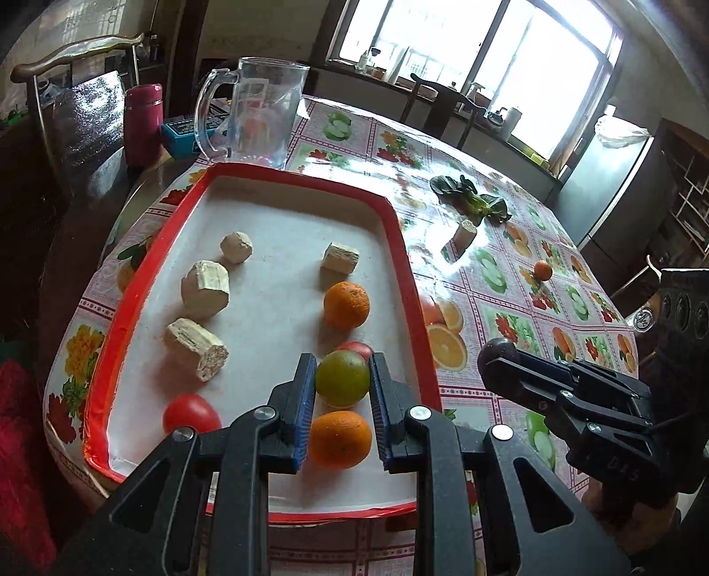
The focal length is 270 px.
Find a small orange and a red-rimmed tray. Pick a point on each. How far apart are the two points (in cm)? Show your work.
Small orange: pixel (345, 302), depth ≈ 18.9 cm
Red-rimmed tray: pixel (291, 215), depth ≈ 27.4 cm
Offset across the image ≈ 10.3 cm
Depth offset = 27.4 − 18.9 = 8.5 cm
Total distance = √(offset across the image² + depth offset²) = √(10.3² + 8.5²) = 13.4 cm
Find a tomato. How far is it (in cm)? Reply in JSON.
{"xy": [193, 410], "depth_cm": 11.2}
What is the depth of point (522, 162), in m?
1.362
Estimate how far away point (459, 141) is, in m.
1.303
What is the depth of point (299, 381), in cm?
9.8
